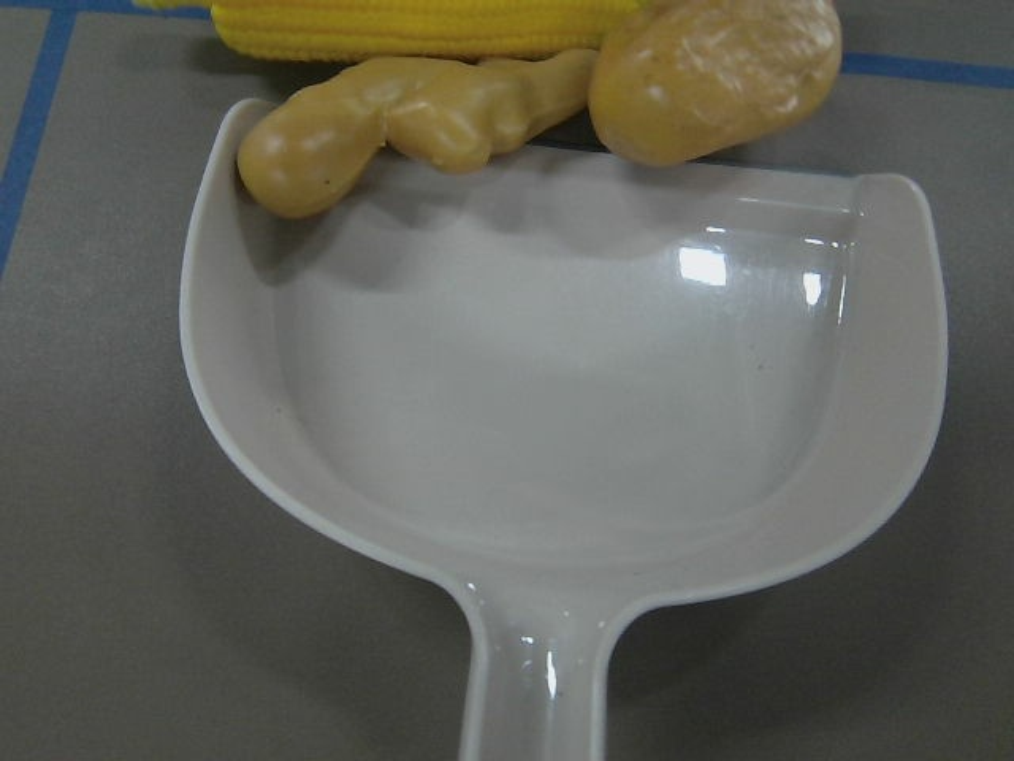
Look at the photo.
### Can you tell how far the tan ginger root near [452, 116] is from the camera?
approx. 9.3 inches

